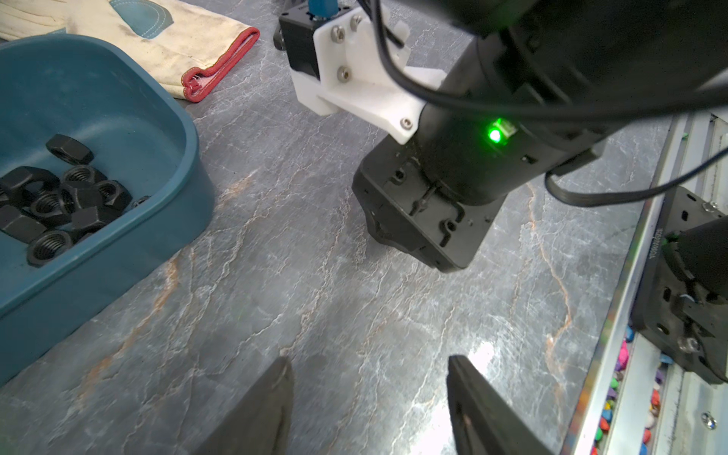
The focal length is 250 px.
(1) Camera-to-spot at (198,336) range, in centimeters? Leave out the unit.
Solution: 16.7
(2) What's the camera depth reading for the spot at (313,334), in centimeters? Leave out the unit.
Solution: 17.8
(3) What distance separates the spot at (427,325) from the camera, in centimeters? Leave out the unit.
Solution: 19.2
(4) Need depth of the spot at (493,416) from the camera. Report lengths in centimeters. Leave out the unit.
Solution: 6.7
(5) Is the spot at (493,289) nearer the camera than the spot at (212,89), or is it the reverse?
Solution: spot at (493,289)
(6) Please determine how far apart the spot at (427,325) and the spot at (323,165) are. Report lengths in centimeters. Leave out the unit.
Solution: 15.8
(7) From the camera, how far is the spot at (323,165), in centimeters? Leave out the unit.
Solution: 24.1
